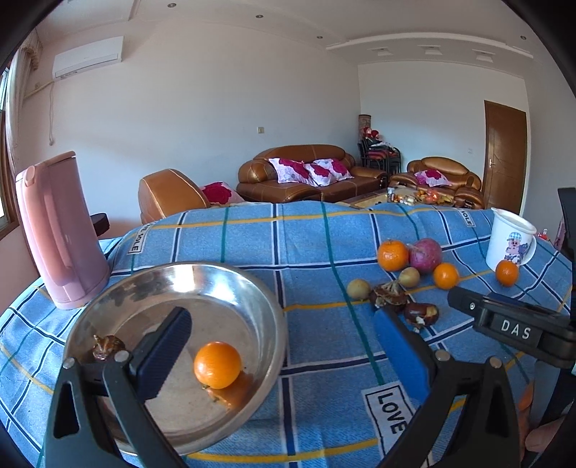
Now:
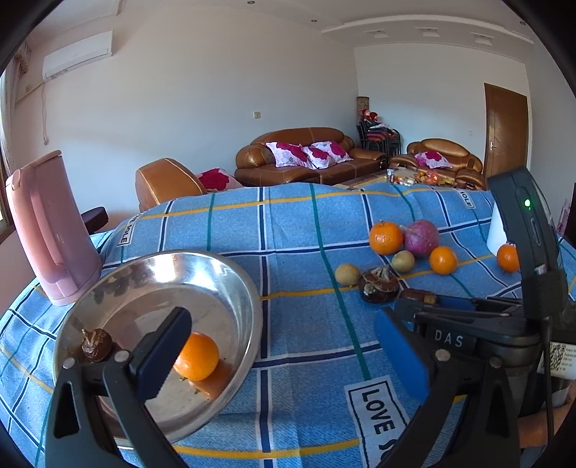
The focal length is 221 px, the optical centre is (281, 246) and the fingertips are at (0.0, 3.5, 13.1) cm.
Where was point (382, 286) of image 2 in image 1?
[393, 300]
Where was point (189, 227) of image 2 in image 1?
[203, 239]
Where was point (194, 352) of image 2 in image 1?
[219, 361]
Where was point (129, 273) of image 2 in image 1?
[145, 281]
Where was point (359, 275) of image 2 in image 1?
[369, 290]
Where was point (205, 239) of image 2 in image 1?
[219, 252]
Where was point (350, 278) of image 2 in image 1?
[362, 292]
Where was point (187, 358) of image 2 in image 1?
[211, 366]
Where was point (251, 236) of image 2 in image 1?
[264, 251]
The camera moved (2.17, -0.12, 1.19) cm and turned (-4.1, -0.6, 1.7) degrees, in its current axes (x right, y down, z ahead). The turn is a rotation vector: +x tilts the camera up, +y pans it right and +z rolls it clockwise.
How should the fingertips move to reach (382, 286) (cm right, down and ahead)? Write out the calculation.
In image 1: (393, 300)
Lens distortion: too large to triangulate
Depth ≈ 19.3 cm
Right of the camera ≈ 9.7 cm
Down from the camera ≈ 3.9 cm
Offset = (right, down, depth) - fingertips = (9.7, 3.9, 19.3) - (0.0, 3.5, 13.1) = (9.7, 0.4, 6.2) cm
If I closed now, would that point be between the fingertips? no
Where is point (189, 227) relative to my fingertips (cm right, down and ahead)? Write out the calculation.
In image 1: (203, 239)
Lens distortion: too large to triangulate
Depth ≈ 30.9 cm
Right of the camera ≈ -13.7 cm
Down from the camera ≈ -2.8 cm
Offset = (right, down, depth) - fingertips = (-13.7, -2.8, 30.9) - (0.0, 3.5, 13.1) = (-13.7, -6.3, 17.8) cm
If I closed now, would that point be between the fingertips? no
